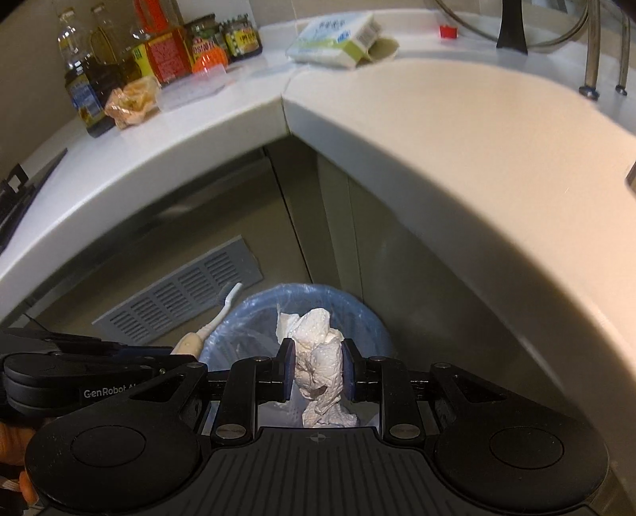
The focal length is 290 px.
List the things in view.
Gripper, crumpled white paper or cloth, lined bin, counter, bottles, jars, carton, vent grille

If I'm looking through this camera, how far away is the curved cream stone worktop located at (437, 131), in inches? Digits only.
5.6

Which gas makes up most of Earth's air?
Nitrogen makes up most of Earth's air.

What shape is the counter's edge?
The counter's edge is curved.

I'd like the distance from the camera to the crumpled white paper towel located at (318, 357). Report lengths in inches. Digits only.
5.2

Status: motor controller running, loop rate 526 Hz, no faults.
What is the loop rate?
The loop rate is 526 Hz.

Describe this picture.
A black gripper holds a crumpled white paper or cloth over a bin with a bluish liner, beneath a curved pale kitchen counter with bottles and jars on it.

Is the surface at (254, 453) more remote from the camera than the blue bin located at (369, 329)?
No

